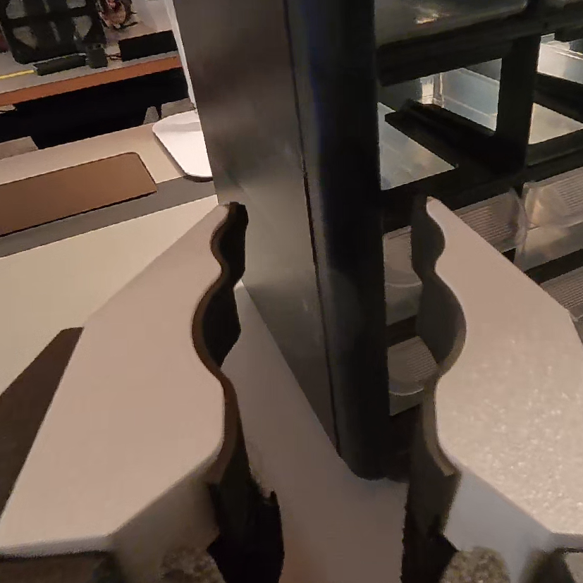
Give me the depth of pixel (502, 502). Measure in centimetres. Round it. -> Approximately 7 cm.
Give me the depth of pixel (416, 284). Measure in centimetres. Round it. -> Approximately 18 cm.
Give me the depth of pixel (515, 368). Measure in centimetres. Round it. -> Approximately 8 cm.
Give me the depth of pixel (99, 361). Measure in centimetres. Round it. -> Approximately 9 cm.
Give me the depth of pixel (123, 34). Measure in centimetres. Round it. -> Approximately 175 cm.
Not the pixel distance, the real one: how far is pixel (515, 368) from pixel (416, 284) in centimetres? Round it. -> Approximately 10 cm.
